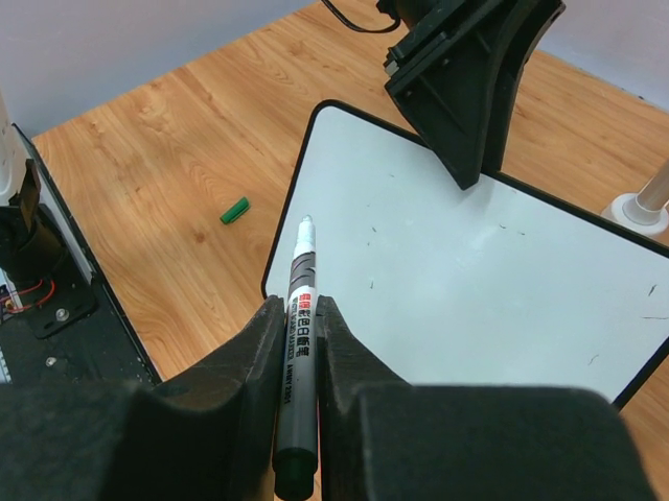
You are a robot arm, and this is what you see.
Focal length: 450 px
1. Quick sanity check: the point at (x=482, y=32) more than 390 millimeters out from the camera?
No.
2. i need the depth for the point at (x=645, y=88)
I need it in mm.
630
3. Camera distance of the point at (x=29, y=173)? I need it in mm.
429
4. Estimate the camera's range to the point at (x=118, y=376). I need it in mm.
445
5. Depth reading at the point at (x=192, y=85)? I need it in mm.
712
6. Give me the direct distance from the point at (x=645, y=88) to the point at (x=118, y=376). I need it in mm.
762
